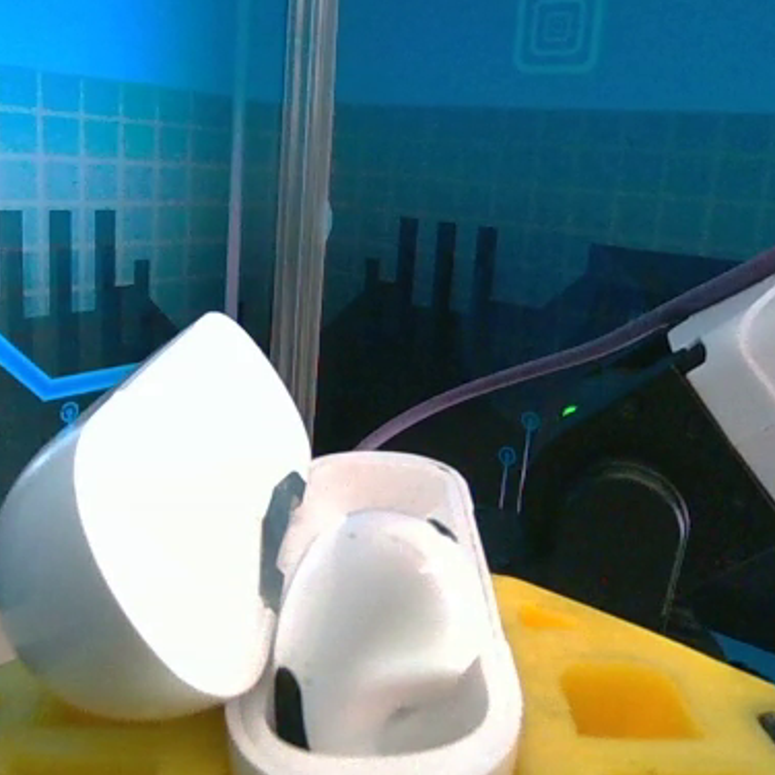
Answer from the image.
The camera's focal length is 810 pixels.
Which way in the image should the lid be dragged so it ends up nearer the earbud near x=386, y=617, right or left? right
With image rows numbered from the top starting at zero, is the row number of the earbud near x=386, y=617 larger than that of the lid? yes
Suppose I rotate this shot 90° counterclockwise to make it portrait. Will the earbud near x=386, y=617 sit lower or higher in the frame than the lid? higher
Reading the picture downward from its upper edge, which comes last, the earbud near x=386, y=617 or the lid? the earbud
